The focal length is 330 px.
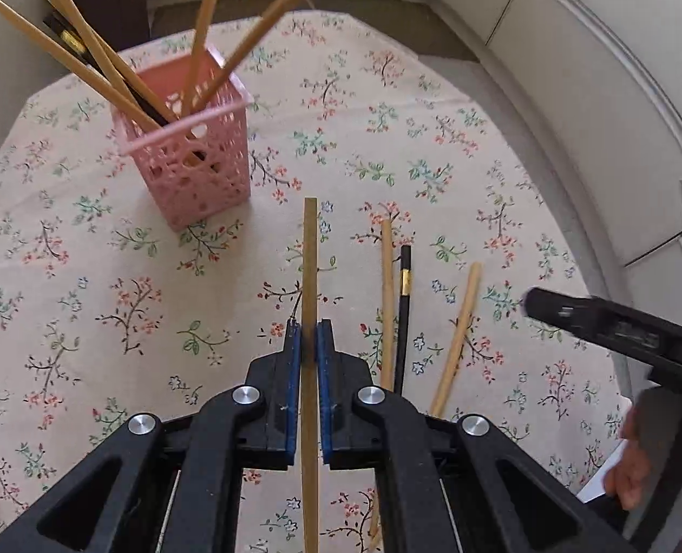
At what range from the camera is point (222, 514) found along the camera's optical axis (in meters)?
0.047

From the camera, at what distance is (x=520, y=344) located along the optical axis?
0.255 m

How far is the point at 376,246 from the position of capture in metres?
0.257

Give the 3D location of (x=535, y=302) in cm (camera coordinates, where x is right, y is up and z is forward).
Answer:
(11.5, -1.7, 17.4)

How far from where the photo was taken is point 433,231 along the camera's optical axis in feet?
0.892

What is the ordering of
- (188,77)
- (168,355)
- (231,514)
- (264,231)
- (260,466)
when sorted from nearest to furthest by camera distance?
(231,514), (260,466), (188,77), (168,355), (264,231)

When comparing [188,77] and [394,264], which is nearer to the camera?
[188,77]

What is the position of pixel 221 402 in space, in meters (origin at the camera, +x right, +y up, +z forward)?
(-0.030, -0.033, 0.078)

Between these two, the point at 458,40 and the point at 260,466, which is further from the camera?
the point at 458,40

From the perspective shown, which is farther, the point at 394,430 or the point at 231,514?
the point at 394,430

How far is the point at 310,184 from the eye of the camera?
263mm

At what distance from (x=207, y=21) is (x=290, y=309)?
7.84 inches

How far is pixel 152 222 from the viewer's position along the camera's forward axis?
225 mm

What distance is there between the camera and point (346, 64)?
324mm

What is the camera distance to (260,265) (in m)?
0.233

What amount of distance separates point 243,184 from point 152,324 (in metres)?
0.120

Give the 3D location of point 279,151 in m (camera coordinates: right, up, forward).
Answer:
(-0.052, 0.107, 0.269)

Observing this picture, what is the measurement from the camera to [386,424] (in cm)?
7.5

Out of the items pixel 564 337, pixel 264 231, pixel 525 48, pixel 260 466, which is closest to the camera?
pixel 260 466

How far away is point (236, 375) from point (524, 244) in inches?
10.94

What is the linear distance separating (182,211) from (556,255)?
1.141 feet

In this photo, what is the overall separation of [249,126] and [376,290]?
7.23 inches

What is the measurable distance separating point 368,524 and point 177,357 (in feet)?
0.583
